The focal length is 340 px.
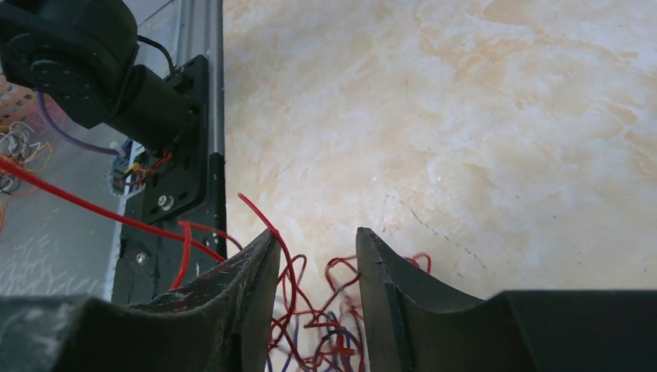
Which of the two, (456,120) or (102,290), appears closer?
(456,120)

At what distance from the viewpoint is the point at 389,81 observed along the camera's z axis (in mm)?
242

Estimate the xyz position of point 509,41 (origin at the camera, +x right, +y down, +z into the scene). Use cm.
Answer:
(11.3, -9.2, 20.8)

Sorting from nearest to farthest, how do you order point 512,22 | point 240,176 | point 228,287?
1. point 228,287
2. point 512,22
3. point 240,176

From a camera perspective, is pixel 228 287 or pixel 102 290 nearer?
pixel 228 287

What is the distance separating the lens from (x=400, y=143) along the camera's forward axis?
0.215 m

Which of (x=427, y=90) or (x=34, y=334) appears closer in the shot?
(x=34, y=334)

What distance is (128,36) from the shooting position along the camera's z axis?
0.257 meters

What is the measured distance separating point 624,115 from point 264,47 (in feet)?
0.978

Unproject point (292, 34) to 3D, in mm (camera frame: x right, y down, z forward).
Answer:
(-36, -151, 328)

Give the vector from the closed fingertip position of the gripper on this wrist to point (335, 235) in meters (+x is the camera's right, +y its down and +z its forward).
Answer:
(0.008, 0.009, 0.062)

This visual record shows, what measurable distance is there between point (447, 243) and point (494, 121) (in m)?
0.077

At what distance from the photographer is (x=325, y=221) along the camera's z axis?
219mm

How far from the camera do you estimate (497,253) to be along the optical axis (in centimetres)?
16.3

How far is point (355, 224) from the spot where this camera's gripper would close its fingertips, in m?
0.061

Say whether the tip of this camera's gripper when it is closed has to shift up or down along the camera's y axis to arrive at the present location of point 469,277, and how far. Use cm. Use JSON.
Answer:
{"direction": "down", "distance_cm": 2.3}

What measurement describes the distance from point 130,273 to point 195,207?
0.078 metres

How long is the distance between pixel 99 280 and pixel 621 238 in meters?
0.376

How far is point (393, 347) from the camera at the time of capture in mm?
73

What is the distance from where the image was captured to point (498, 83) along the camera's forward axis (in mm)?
200

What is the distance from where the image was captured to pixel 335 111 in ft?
0.839

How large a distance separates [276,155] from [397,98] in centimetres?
10.2

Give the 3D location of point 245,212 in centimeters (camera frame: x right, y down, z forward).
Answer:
(-6.3, 1.9, 25.7)

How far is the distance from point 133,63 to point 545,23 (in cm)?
30.1

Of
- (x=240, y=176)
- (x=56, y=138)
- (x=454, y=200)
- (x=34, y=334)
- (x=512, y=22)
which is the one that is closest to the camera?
(x=34, y=334)

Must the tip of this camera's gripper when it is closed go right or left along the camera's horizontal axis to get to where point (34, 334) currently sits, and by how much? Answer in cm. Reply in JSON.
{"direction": "left", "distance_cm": 2.4}

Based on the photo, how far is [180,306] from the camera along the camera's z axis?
0.066 m
